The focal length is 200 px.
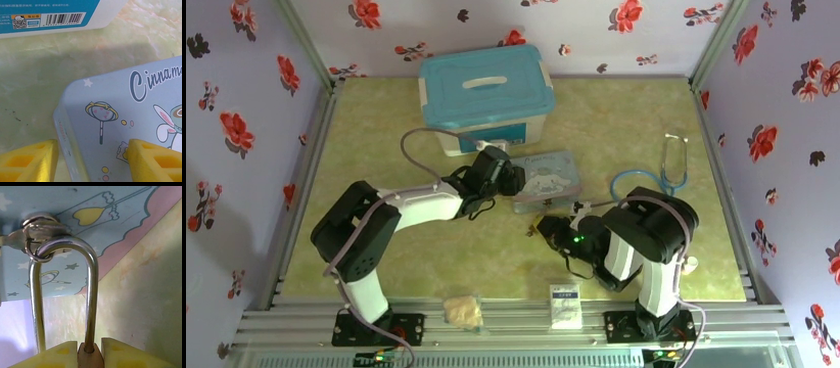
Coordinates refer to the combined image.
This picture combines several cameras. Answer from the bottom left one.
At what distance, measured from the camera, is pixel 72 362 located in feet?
0.230

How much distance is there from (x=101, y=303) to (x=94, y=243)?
0.181 feet

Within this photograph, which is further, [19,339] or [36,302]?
[19,339]

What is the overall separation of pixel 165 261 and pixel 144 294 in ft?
0.061

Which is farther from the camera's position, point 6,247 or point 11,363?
point 11,363

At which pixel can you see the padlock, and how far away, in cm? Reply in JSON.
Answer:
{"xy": [92, 288], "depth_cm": 7.6}

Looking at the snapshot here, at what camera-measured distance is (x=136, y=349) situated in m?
0.079

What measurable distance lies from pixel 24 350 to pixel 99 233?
28.44 inches

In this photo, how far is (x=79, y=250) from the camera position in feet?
0.214

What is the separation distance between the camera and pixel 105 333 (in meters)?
0.121

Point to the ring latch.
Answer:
(42,235)

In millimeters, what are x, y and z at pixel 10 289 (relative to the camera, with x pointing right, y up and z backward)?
(-43, -7, -103)

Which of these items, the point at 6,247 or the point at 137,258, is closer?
the point at 6,247

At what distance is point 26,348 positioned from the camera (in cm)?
69.8

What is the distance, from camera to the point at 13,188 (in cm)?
4.7

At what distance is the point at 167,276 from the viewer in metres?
0.071

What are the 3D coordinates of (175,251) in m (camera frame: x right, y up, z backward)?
(0.029, 0.009, -0.067)

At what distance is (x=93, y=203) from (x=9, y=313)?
73.0cm

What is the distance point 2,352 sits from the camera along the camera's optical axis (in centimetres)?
66.9
